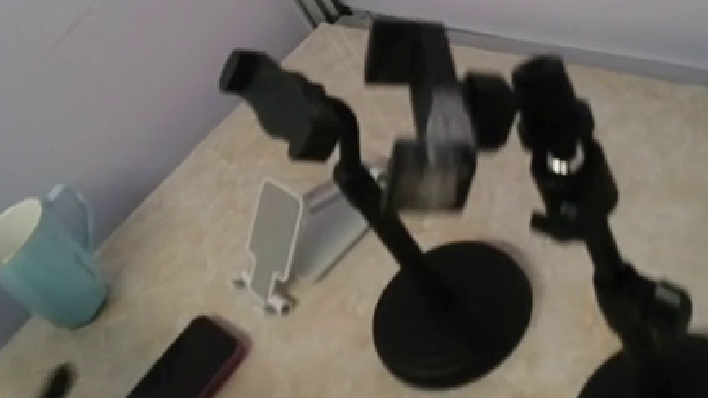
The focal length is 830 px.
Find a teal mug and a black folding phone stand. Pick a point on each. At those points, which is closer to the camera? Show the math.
Teal mug: pixel (39, 263), depth: about 68.7 cm
Black folding phone stand: pixel (452, 312), depth: about 53.6 cm
Depths: 53.6 < 68.7
Closer to the camera: black folding phone stand
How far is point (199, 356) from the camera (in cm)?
62.6
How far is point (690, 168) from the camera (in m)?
0.551
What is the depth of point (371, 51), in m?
0.286
